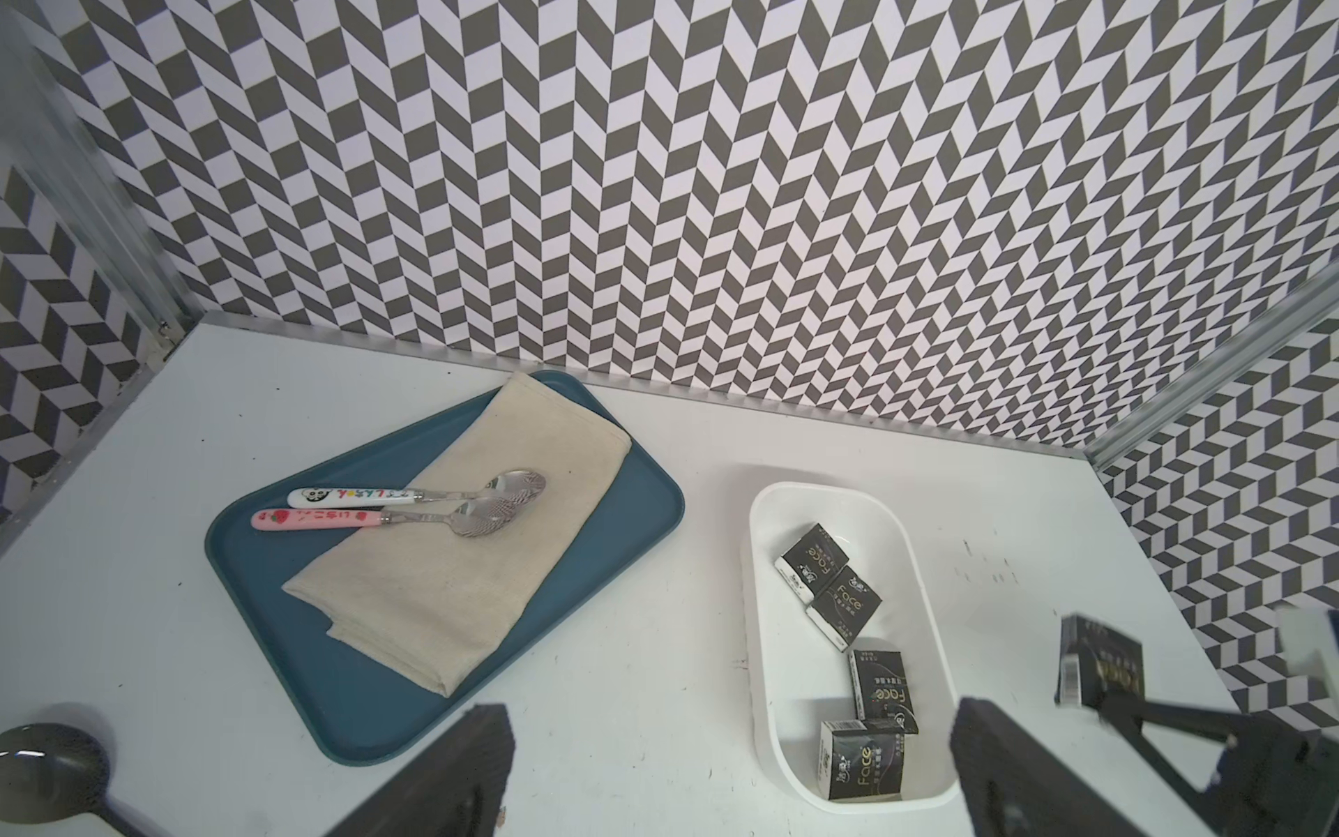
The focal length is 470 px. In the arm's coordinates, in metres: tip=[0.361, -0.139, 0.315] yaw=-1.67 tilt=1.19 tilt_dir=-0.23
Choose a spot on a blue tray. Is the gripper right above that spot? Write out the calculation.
Blue tray: pixel (365, 710)
Spot straight below the gripper: (563, 810)
Error right in the image ≈ -0.142 m
Error up in the image ≈ 0.050 m
Image right, in the arm's axes = (cos(yaw), sin(yaw)) = (cos(-1.67), sin(-1.67)) = (-0.099, -0.995)
Image up, in the arm's axes = (-sin(yaw), cos(yaw)) = (0.995, -0.099)
Move = error right × image right + error up × image up = -0.142 × (-0.099, -0.995) + 0.050 × (0.995, -0.099) = (0.064, 0.136) m
Target = tip + move = (0.361, -0.139) + (0.064, 0.136) = (0.425, -0.003) m
Distance to move = √(0.064² + 0.136²) = 0.150 m
Lined up (within 0.02 m)? 0.150 ≥ 0.02, so no
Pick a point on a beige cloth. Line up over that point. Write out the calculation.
Beige cloth: pixel (420, 594)
Spot straight below the gripper: (563, 810)
Error right in the image ≈ -0.129 m
Error up in the image ≈ 0.123 m
Image right, in the arm's axes = (cos(yaw), sin(yaw)) = (cos(-1.67), sin(-1.67)) = (-0.099, -0.995)
Image up, in the arm's axes = (-sin(yaw), cos(yaw)) = (0.995, -0.099)
Move = error right × image right + error up × image up = -0.129 × (-0.099, -0.995) + 0.123 × (0.995, -0.099) = (0.135, 0.116) m
Target = tip + move = (0.361, -0.139) + (0.135, 0.116) = (0.496, -0.023) m
Distance to move = √(0.135² + 0.116²) = 0.178 m
Already lined up (within 0.02 m)? 0.178 ≥ 0.02, so no
